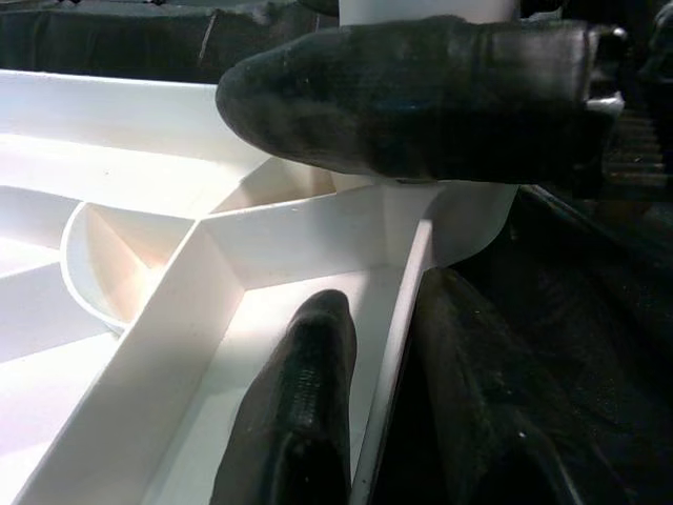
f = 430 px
So how far away from us is the rim wall at 395,316 in this picture? Answer in a sentence.
Answer: Relative to the camera, the rim wall at 395,316 sits at a depth of 86 millimeters.
Which is closest to the camera between pixel 154,408 and pixel 611,162? Answer in a sentence.
Answer: In this photo, of pixel 154,408 and pixel 611,162, the one closer to the camera is pixel 611,162.
Now determine: pixel 623,159 or pixel 180,269, which is farther from the camera? Answer in a sentence.
Answer: Ranking pixel 623,159 and pixel 180,269 by depth, the farther comes out as pixel 180,269.
